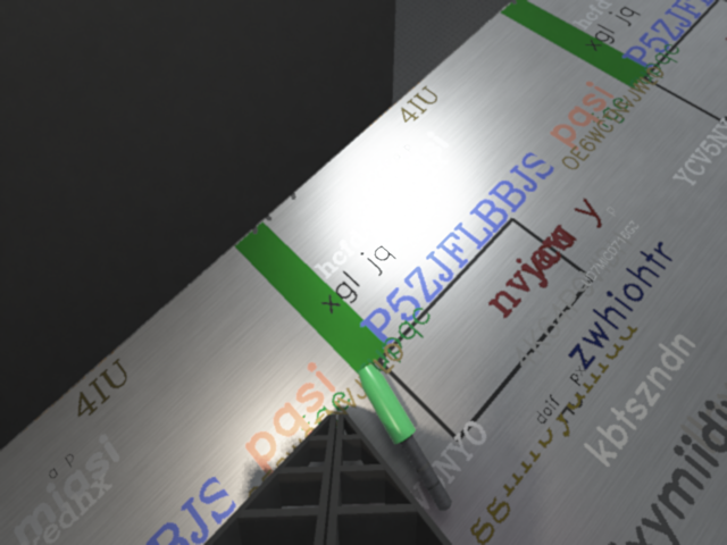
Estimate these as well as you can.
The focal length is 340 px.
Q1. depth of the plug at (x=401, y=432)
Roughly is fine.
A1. 14 cm

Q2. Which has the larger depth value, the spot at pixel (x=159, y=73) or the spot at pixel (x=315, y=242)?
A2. the spot at pixel (x=159, y=73)

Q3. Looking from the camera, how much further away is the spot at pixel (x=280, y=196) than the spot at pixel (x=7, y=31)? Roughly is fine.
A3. 31 cm

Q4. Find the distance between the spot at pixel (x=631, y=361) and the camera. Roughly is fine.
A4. 15 cm

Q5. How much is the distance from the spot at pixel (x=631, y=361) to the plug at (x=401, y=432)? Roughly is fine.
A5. 11 cm

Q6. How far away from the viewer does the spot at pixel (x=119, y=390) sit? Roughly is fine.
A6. 16 cm

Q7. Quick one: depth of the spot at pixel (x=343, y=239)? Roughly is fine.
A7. 18 cm

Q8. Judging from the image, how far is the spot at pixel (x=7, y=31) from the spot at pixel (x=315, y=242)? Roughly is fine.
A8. 22 cm

